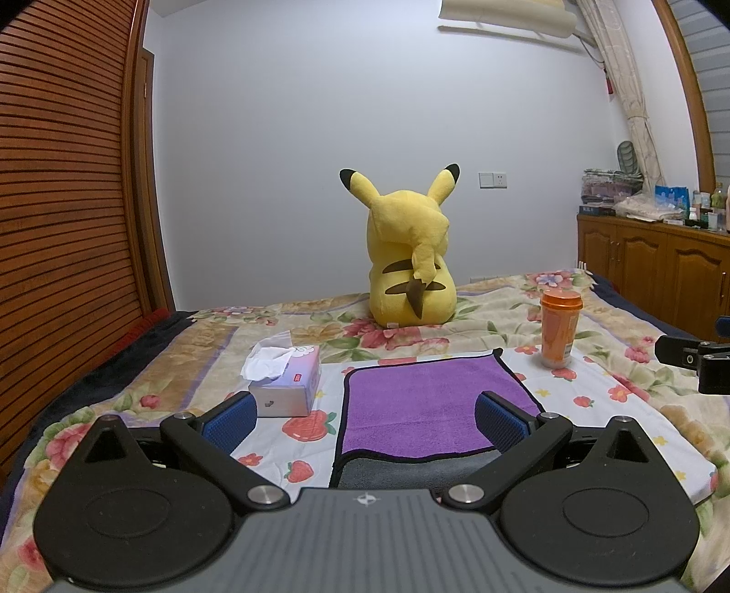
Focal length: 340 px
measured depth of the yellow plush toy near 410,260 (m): 0.836
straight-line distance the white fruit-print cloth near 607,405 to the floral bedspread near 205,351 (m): 0.825
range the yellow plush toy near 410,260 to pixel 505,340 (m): 0.304
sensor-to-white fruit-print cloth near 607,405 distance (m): 0.409
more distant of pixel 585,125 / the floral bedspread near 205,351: pixel 585,125
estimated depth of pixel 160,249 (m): 1.690
